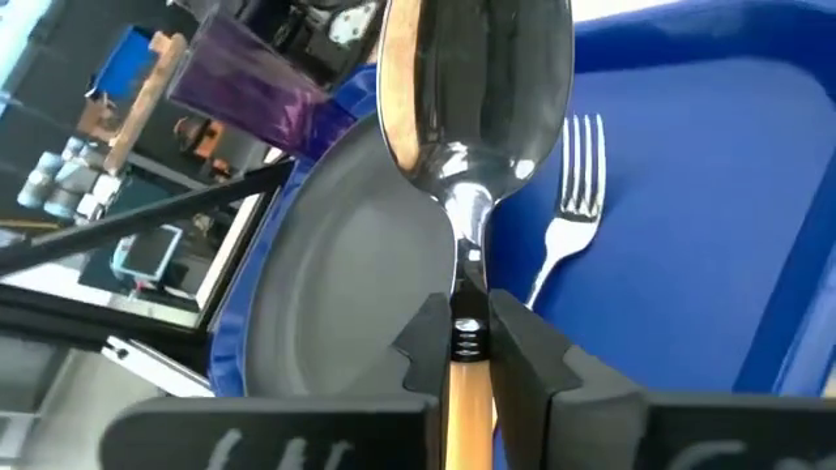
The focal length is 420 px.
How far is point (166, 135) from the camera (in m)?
3.38
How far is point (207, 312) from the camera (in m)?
0.49
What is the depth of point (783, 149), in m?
0.15
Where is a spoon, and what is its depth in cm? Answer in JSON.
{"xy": [474, 60], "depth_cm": 11.4}
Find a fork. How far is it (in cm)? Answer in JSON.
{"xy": [572, 226], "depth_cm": 20.4}
